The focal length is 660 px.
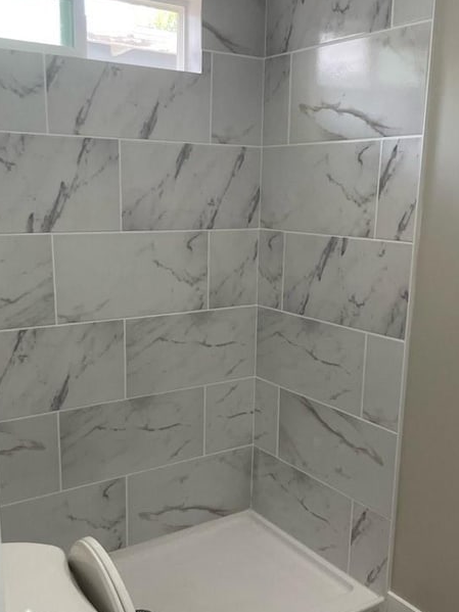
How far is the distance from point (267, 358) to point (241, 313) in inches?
8.0

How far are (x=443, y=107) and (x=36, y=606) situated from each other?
5.22 feet

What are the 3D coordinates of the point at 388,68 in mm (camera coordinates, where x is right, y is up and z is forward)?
(471, 699, 1992)

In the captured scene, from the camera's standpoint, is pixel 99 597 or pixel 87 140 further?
pixel 87 140

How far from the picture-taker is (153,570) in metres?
2.37

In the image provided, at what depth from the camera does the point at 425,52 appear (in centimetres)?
189

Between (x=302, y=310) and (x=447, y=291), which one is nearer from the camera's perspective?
(x=447, y=291)

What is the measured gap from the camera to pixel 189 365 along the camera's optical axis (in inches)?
97.1

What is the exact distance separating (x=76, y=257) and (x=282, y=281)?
0.77 m

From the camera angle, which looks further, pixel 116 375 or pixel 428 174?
pixel 116 375

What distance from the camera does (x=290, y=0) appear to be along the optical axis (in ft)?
7.61

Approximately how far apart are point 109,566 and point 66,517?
116 centimetres

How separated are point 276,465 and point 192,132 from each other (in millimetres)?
1304

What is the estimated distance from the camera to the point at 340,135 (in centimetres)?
217

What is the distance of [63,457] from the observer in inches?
88.3

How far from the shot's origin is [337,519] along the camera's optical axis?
2.32m

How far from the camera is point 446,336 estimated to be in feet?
6.16

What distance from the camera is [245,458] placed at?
2.69m

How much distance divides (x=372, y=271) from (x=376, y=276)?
0.02 meters

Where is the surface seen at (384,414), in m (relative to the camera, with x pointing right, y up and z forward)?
(0.50, -0.35, 2.09)

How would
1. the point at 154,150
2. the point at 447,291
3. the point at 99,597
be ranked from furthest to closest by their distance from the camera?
the point at 154,150, the point at 447,291, the point at 99,597

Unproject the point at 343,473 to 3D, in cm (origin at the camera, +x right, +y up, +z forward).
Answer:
(40, -59, 227)

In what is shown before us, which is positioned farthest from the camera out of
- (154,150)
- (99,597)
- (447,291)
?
(154,150)
